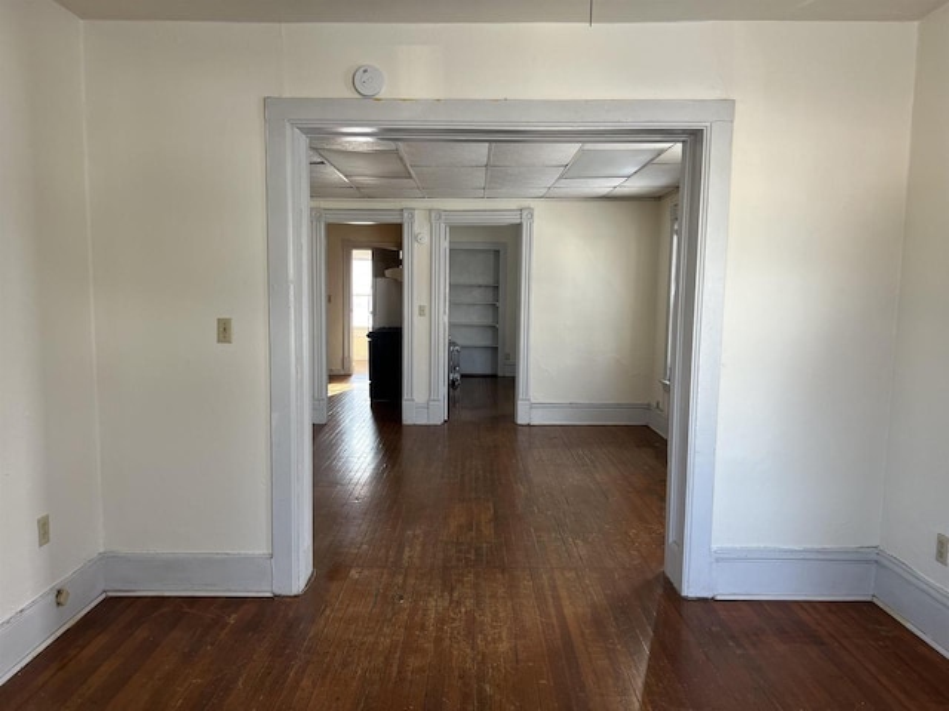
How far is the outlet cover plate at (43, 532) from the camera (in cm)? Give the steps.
Opposite edges: (42, 515), (44, 546)
Physical size ~ 12.1 cm
Apparent size = sqrt((44 - 42)**2 + (546 - 515)**2) = 31 px
Focal length ~ 590 px
Distance = focal length * physical size / apparent size = 590 * 12.1 / 31 = 230.3 cm
